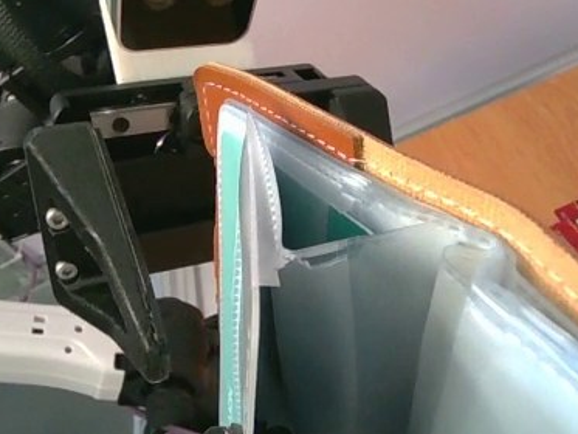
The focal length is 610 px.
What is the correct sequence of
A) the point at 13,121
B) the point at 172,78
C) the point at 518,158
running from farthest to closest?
the point at 518,158
the point at 13,121
the point at 172,78

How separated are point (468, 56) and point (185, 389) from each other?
0.50 metres

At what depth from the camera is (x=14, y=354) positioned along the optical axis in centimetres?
41.7

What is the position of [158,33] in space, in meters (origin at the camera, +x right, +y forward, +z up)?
(-0.041, 0.193, 0.058)

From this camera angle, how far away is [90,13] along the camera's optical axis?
24.1cm

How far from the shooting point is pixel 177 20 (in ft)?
0.62

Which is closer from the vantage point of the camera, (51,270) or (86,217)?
(86,217)

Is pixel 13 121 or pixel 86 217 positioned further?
pixel 13 121

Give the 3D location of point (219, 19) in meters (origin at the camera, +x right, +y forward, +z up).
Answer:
(-0.022, 0.193, 0.062)

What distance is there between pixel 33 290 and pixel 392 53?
1.757 feet

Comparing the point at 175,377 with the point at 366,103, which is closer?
the point at 366,103

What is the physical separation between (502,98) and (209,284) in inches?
14.68

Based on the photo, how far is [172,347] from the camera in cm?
45.3

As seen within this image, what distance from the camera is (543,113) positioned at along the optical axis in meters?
0.64

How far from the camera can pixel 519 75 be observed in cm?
74.2

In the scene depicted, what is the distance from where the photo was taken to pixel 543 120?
2.074 feet

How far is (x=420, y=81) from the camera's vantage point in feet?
2.41

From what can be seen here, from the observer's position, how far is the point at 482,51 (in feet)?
2.37

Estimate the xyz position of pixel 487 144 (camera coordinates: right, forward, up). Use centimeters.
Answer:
(20.1, 64.1, 7.3)

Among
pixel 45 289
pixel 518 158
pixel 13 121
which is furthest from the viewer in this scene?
pixel 45 289

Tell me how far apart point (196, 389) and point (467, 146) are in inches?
14.95

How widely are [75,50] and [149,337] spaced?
0.486 feet

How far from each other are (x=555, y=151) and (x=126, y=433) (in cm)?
50.2
